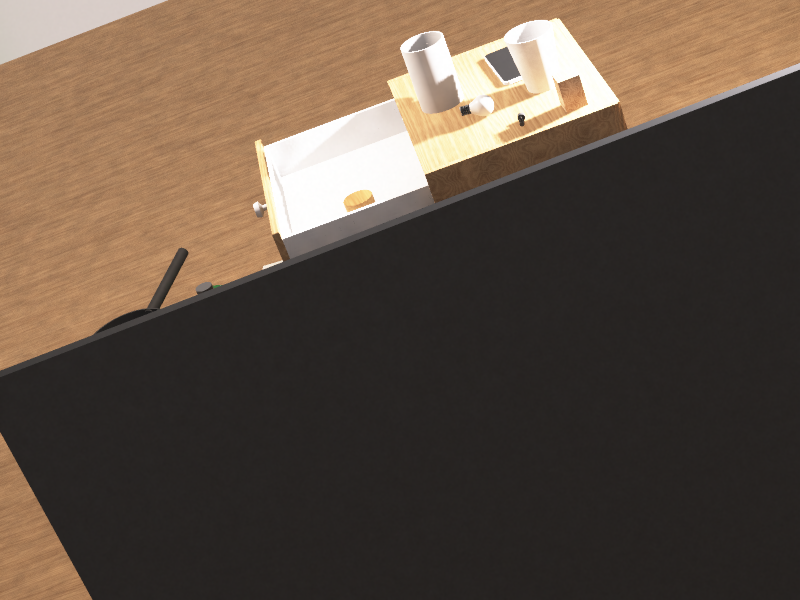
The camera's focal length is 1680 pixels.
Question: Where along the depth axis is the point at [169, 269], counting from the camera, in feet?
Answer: about 10.7 ft

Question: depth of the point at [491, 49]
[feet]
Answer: about 9.7 ft

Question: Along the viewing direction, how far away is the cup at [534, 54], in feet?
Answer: about 8.8 ft

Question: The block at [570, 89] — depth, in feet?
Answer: about 8.6 ft

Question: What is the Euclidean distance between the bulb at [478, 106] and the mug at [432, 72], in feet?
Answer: about 0.4 ft

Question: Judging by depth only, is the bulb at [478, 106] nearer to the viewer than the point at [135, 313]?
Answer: yes

